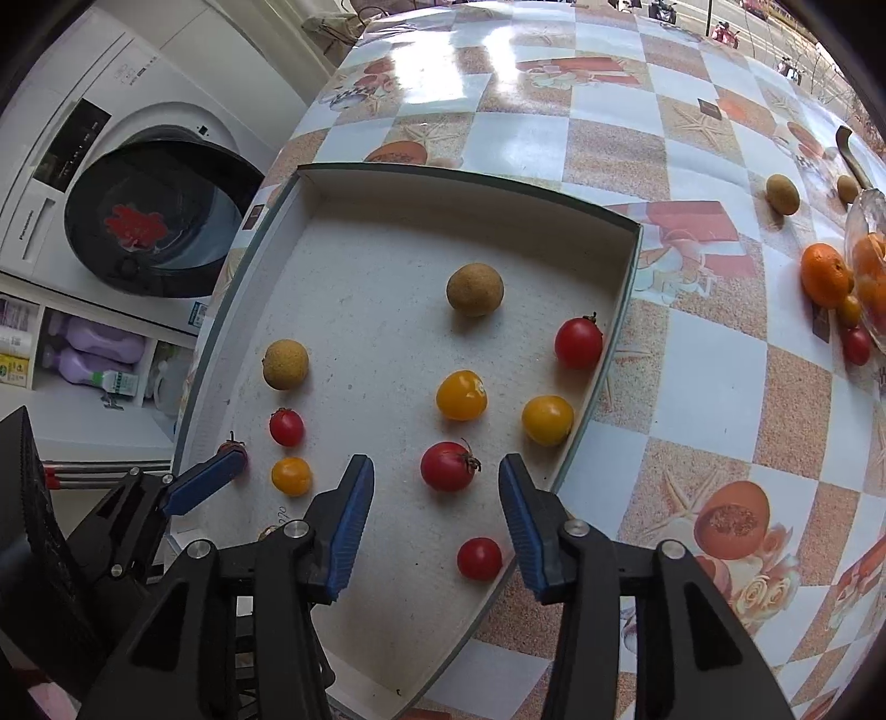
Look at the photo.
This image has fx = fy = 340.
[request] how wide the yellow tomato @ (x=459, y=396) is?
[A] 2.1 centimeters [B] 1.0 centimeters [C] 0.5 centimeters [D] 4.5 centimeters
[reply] [A] 2.1 centimeters
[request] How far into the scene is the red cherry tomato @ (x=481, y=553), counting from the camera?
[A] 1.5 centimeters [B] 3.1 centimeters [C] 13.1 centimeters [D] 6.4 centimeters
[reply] [C] 13.1 centimeters
